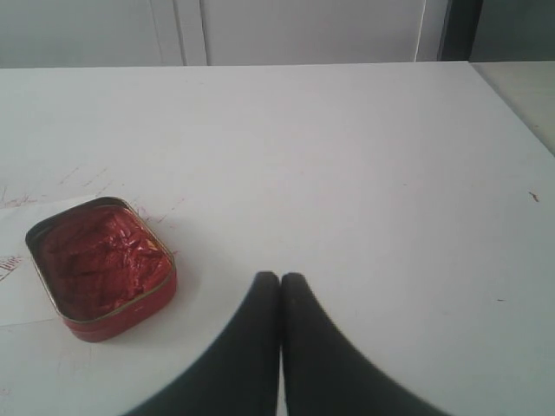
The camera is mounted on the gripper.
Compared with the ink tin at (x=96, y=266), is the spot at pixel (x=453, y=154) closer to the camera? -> nope
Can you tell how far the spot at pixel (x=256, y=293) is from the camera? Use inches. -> 4.0 inches
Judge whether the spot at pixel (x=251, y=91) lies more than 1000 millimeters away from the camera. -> nope
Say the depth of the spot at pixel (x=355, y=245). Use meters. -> 0.357 meters
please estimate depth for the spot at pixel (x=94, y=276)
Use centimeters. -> 30.5 centimeters
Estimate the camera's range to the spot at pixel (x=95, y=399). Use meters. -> 0.260 meters
